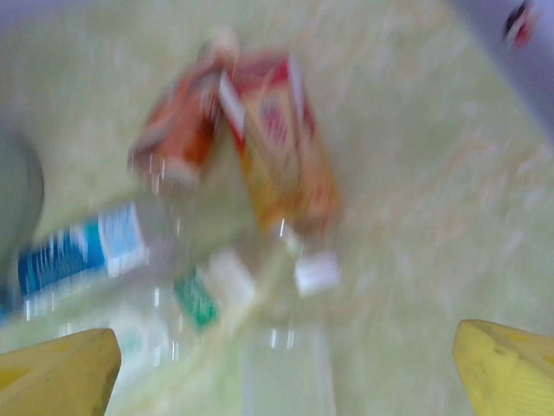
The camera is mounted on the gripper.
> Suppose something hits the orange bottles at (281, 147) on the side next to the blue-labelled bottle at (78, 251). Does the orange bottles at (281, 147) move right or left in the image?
right
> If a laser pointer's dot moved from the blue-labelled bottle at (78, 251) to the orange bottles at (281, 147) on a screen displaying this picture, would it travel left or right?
right
